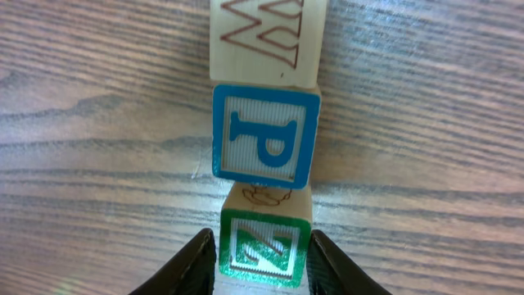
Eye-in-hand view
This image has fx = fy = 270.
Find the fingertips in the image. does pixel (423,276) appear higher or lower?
Lower
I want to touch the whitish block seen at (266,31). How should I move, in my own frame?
Right by 0.1 inches; up by 2.7 inches; forward by 0.0 inches
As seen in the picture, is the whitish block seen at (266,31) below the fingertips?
No
